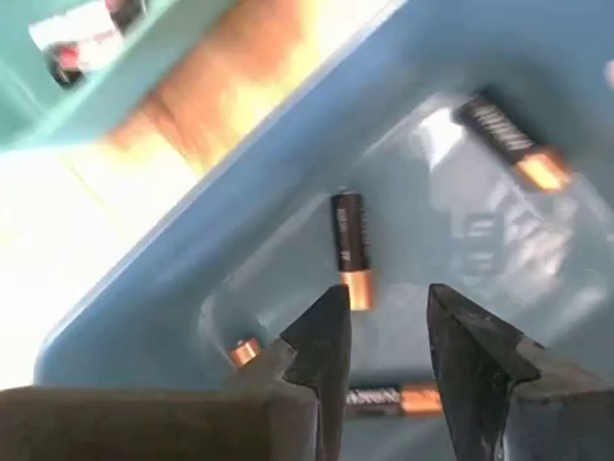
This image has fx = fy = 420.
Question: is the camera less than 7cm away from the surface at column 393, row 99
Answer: No.

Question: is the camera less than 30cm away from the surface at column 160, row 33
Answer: Yes.

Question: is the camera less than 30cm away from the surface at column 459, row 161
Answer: Yes.

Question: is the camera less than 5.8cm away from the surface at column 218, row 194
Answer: No.

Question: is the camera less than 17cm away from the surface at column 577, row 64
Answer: Yes.

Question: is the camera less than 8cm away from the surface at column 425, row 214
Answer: No.

